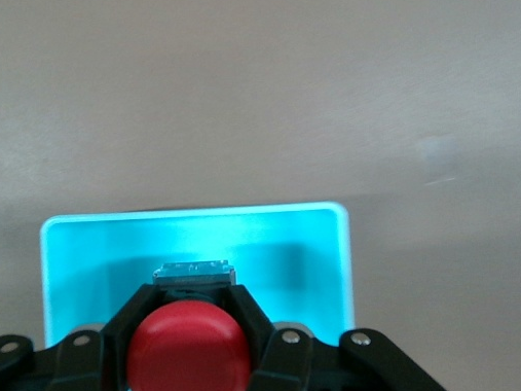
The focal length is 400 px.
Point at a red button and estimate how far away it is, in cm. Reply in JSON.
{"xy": [189, 350], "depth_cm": 11.0}
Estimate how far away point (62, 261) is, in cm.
19.4
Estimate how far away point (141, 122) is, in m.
0.254
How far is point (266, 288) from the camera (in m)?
0.247
